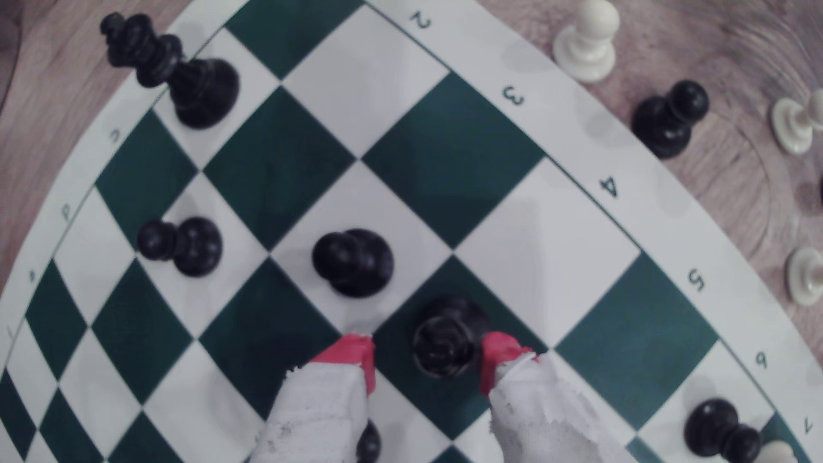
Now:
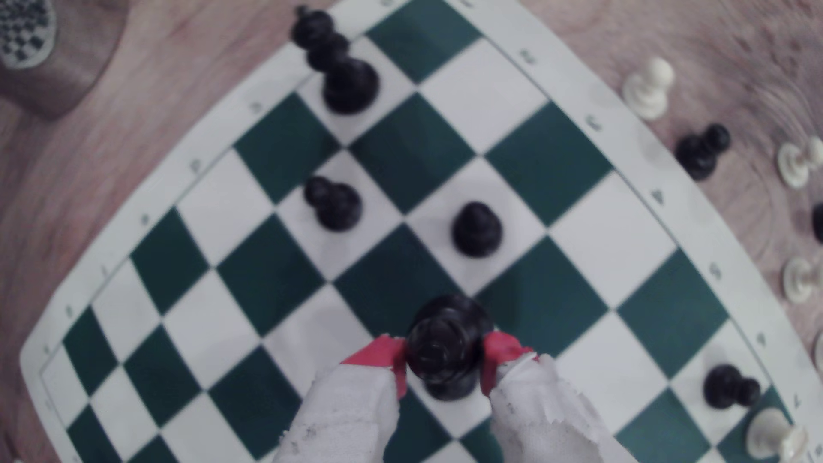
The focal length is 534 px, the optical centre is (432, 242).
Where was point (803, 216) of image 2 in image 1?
[810, 190]
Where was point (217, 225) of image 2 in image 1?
[89, 276]
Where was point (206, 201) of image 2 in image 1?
[77, 250]
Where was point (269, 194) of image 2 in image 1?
[128, 237]
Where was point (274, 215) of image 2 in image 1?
[135, 262]
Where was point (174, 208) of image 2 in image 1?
[52, 264]
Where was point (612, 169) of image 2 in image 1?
[543, 155]
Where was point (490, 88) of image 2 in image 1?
[369, 68]
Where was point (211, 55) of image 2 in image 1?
[79, 82]
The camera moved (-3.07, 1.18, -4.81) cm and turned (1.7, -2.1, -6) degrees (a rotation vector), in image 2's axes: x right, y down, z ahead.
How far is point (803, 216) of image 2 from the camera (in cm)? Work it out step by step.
Match in image 1: (810, 190)
Lens distortion: too large to triangulate
Estimated depth ≈ 17.7 cm
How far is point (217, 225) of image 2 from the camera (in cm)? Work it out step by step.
Match in image 1: (89, 276)
Lens distortion: too large to triangulate
Estimated depth ≈ 20.6 cm
